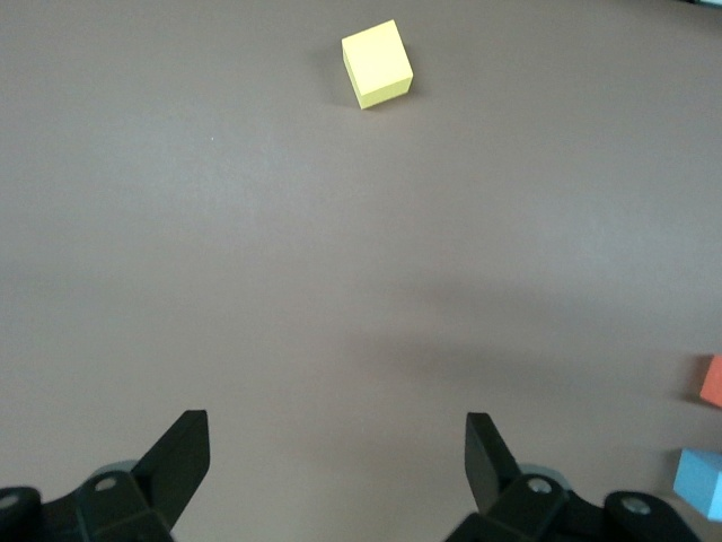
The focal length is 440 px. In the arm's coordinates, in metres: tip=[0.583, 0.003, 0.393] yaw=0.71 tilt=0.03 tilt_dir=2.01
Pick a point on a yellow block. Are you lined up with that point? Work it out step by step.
Yellow block: pixel (375, 55)
Going straight down, the gripper lands at: (354, 305)
Error right in the image ≈ 0.028 m
Error up in the image ≈ 0.282 m
Image right, in the arm's axes = (cos(yaw), sin(yaw)) = (cos(0.71), sin(0.71)) = (0.758, 0.652)
Image up, in the arm's axes = (-sin(yaw), cos(yaw)) = (-0.652, 0.758)
Move = error right · image right + error up · image up = 0.028 · (0.758, 0.652) + 0.282 · (-0.652, 0.758) = (-0.163, 0.232) m
Goal = tip + move = (0.583, 0.003) + (-0.163, 0.232) = (0.420, 0.235) m
Length of the move = √((-0.163)² + 0.232²) = 0.284 m
Lined up (within 0.02 m)? 0.284 ≥ 0.02, so no
